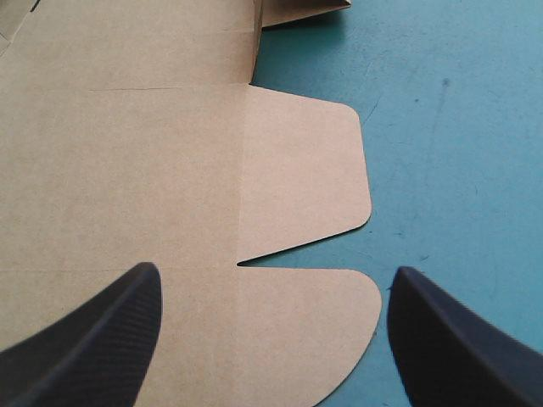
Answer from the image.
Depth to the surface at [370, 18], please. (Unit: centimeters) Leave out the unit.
45.7
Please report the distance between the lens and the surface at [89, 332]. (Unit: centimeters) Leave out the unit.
8.2
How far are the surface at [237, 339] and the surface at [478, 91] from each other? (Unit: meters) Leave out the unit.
0.296
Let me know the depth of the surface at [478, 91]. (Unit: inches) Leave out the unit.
14.8
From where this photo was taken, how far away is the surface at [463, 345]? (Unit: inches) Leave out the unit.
3.2
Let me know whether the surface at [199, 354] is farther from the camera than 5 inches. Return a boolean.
true
